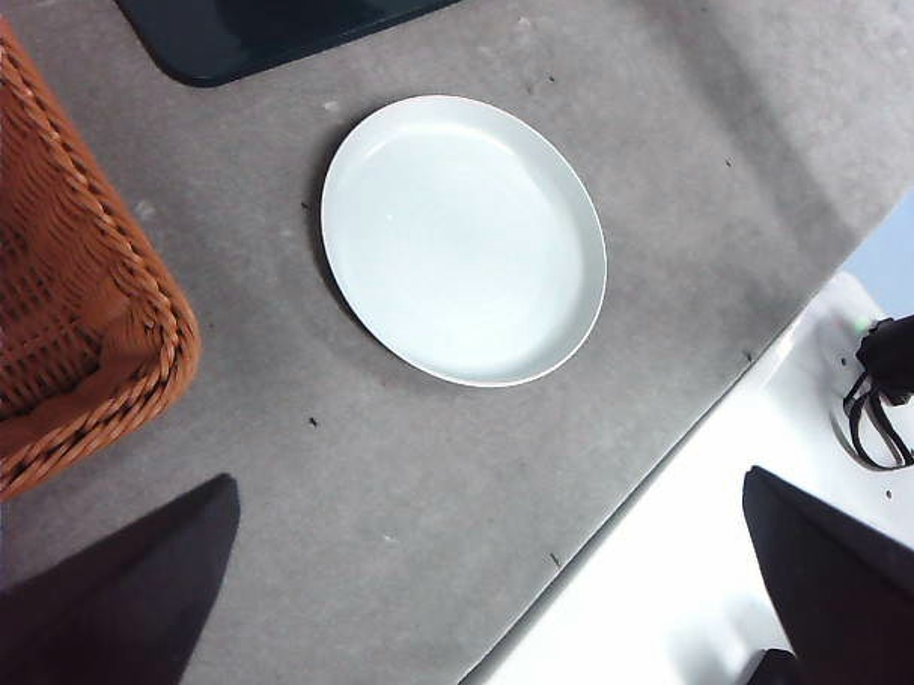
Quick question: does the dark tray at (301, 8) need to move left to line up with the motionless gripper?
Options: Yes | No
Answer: No
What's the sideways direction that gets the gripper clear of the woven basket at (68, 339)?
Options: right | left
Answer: right
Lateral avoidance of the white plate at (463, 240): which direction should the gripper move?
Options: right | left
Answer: right
